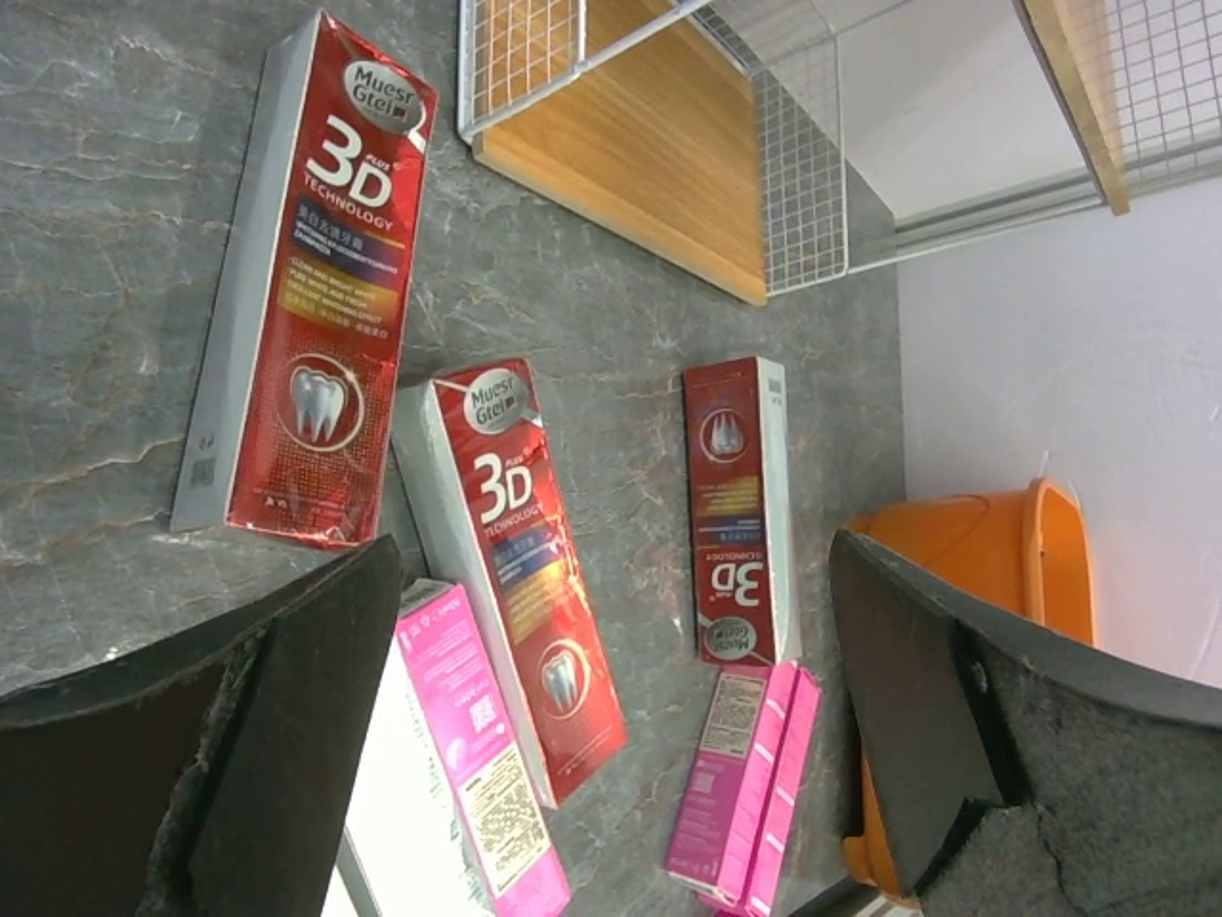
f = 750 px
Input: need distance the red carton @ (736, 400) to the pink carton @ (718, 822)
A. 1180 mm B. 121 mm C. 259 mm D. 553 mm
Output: C
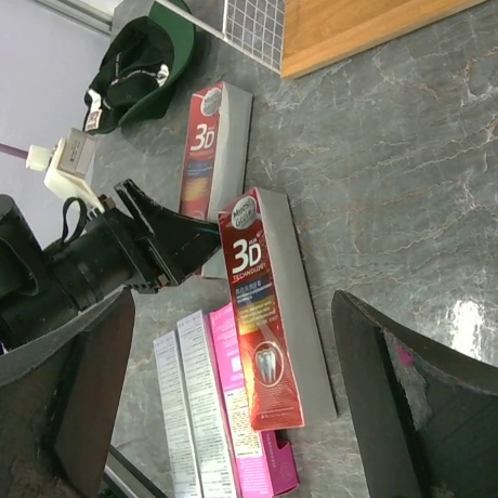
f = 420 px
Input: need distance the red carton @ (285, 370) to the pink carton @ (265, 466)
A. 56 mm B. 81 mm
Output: B
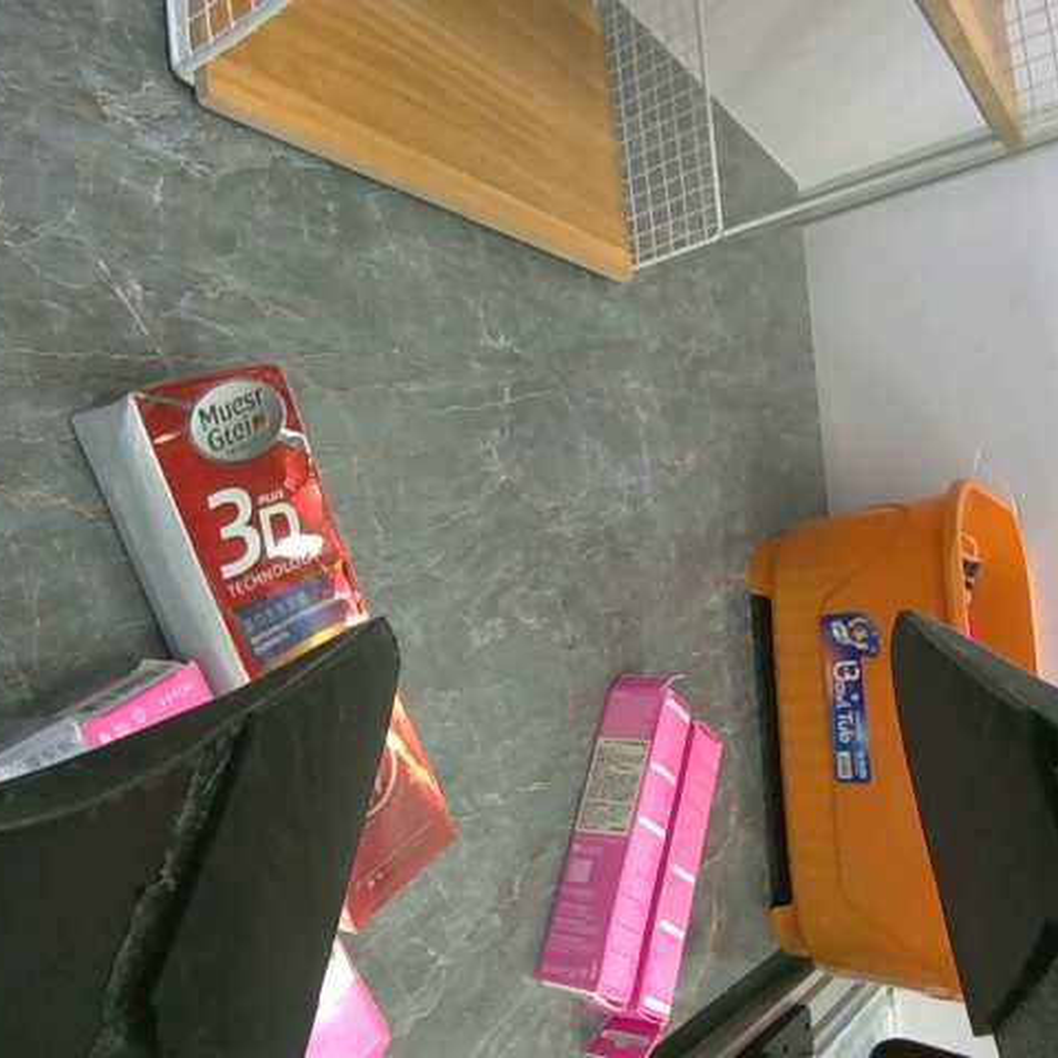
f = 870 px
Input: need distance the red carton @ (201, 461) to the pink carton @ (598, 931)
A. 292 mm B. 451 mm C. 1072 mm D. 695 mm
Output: A
